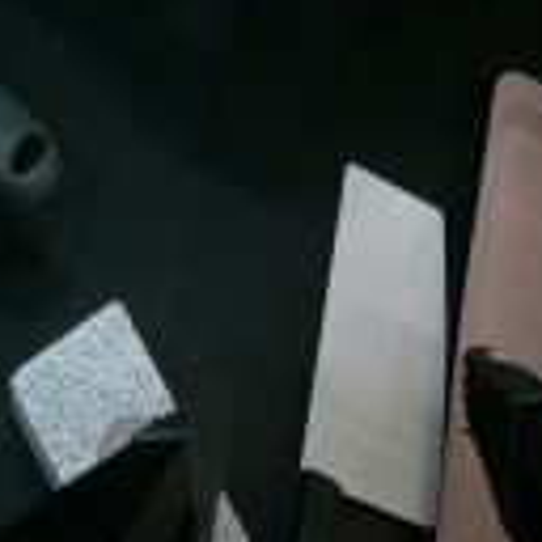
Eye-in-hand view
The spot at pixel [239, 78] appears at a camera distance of 25.7 centimeters.
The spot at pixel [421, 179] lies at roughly 26.6 centimeters from the camera.
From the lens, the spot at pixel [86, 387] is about 18.6 centimeters away.
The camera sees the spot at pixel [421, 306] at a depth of 24.7 centimeters.
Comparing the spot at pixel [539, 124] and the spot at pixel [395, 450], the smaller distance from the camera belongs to the spot at pixel [395, 450].
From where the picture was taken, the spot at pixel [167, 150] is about 23.9 centimeters away.
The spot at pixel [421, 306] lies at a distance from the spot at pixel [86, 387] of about 12.4 centimeters.
